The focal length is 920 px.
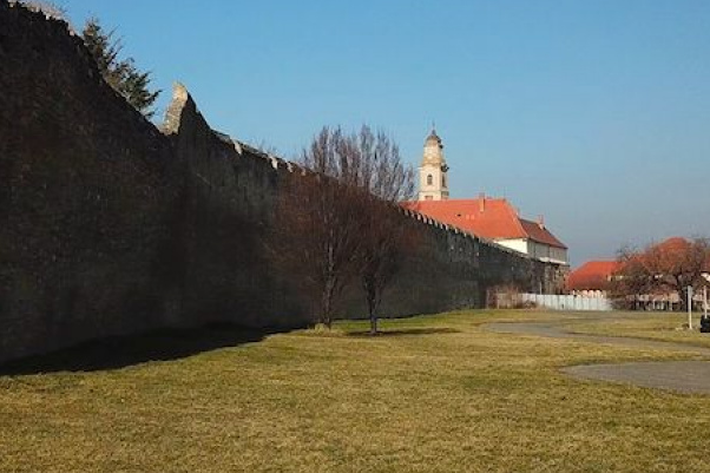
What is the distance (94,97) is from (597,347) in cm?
1315

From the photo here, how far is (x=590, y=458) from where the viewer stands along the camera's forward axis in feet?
24.8

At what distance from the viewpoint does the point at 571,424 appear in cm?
933

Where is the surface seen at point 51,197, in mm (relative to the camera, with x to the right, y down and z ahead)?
(-4441, -564, 13220)

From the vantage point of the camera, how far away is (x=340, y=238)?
25299mm

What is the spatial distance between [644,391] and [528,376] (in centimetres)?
214

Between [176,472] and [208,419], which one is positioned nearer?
[176,472]

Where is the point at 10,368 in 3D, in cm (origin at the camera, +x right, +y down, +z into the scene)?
(-434, 167, 1146)

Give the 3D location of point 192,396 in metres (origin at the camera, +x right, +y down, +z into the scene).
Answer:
(-1.84, 1.82, 10.48)

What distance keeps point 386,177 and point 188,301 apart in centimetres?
751

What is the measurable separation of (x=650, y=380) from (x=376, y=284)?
12.8 metres

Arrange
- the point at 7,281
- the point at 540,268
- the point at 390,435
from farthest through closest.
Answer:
1. the point at 540,268
2. the point at 7,281
3. the point at 390,435

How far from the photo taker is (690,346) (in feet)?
78.5

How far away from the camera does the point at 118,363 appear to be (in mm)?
13011

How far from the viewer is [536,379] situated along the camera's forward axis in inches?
540

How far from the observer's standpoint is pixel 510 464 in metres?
7.29

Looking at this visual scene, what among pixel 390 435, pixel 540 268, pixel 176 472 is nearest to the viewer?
pixel 176 472

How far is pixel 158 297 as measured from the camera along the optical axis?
1883 centimetres

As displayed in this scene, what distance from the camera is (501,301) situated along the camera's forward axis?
60.9 meters

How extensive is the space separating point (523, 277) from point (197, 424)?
63.0 metres

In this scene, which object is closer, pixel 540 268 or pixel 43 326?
pixel 43 326

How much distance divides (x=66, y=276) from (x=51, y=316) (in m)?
0.79

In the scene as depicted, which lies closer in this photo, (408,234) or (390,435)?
(390,435)
